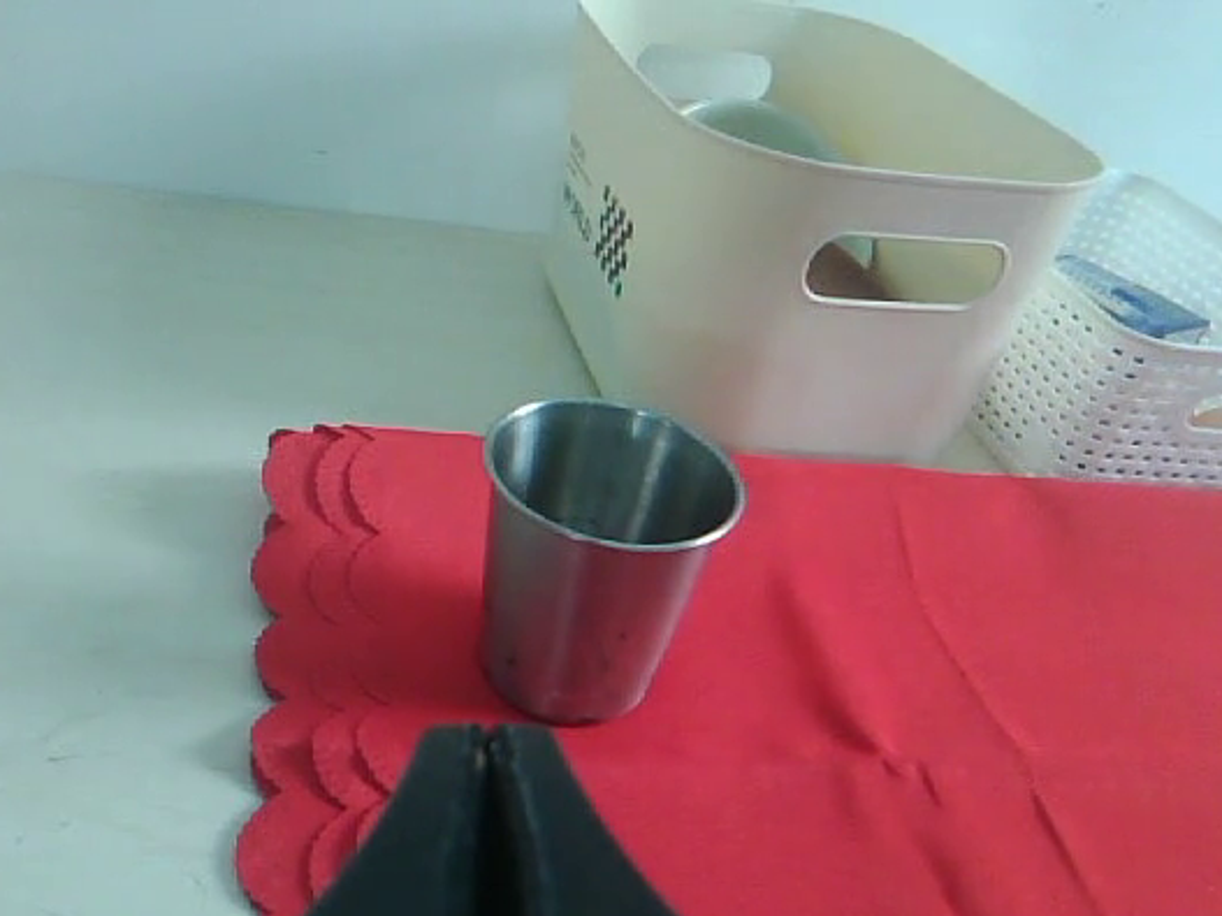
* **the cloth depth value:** 38 centimeters
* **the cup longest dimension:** 10 centimeters
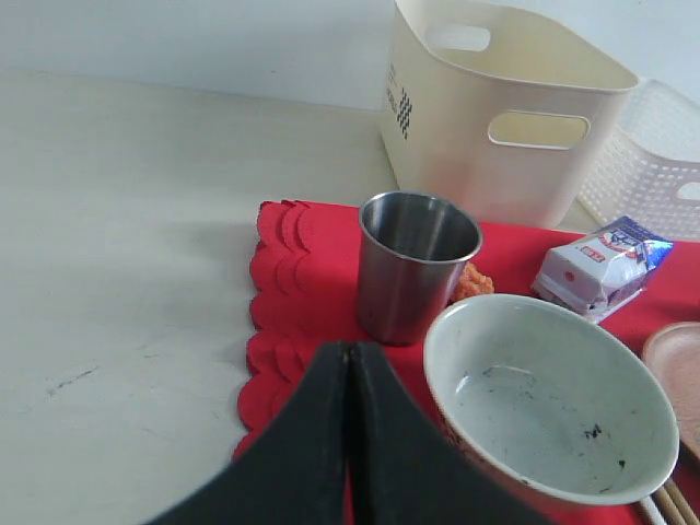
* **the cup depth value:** 30 centimeters
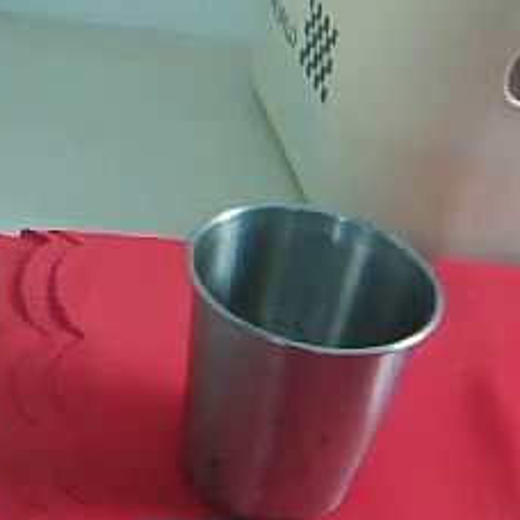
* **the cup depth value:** 30 centimeters
